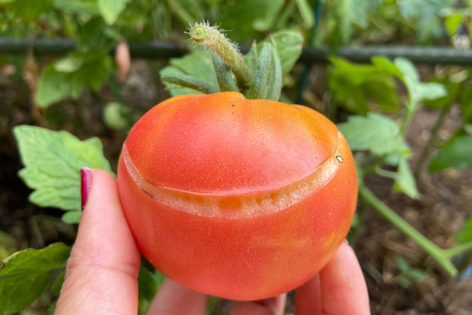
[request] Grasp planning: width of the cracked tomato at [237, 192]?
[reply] The breadth of the cracked tomato at [237, 192] is about 72 millimeters.
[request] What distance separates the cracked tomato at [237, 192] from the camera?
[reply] The estimated depth of the cracked tomato at [237, 192] from the camera is 128 millimeters.
